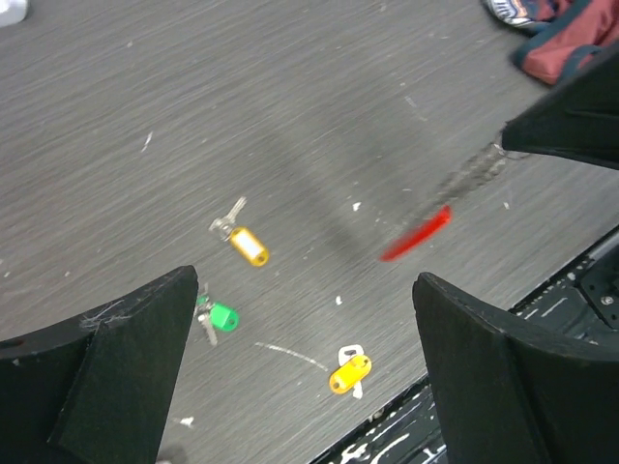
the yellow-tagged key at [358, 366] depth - 38.7 cm
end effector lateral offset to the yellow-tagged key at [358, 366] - 5.2 cm right
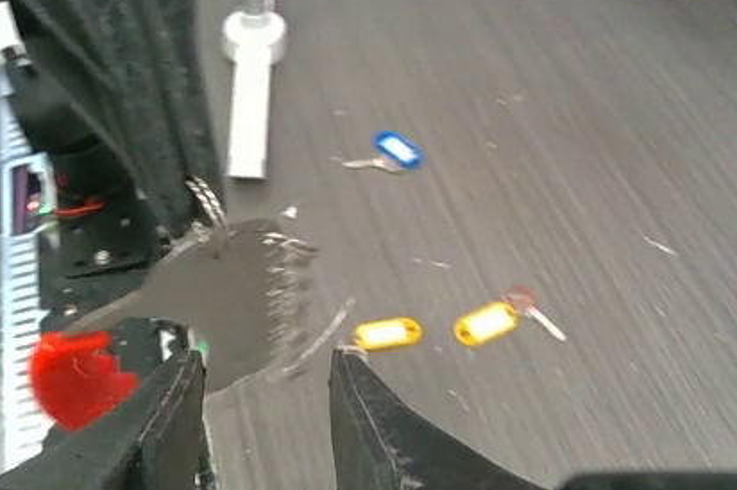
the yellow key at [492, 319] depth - 51.3 cm
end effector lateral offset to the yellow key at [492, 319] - 16.1 cm right
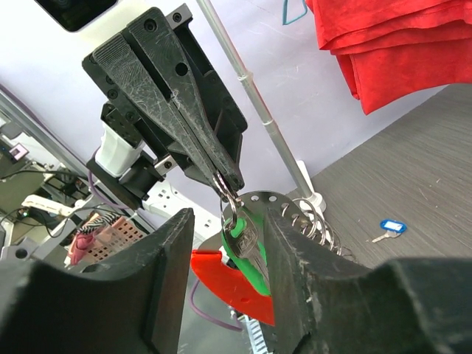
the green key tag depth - 14.0 cm
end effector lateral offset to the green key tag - 1.0 cm right
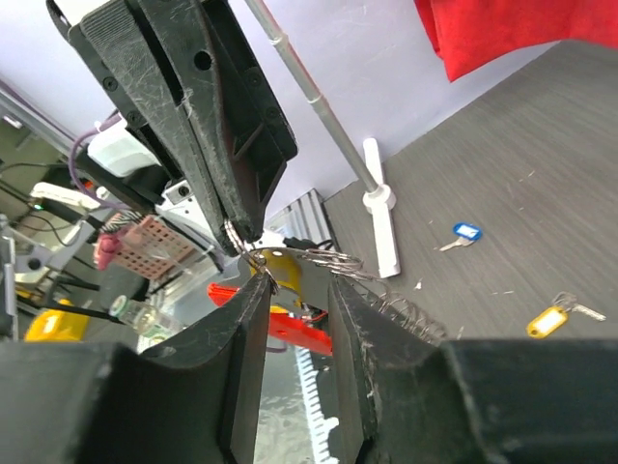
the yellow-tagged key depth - 44.5 cm
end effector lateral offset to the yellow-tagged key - 30.0 cm right
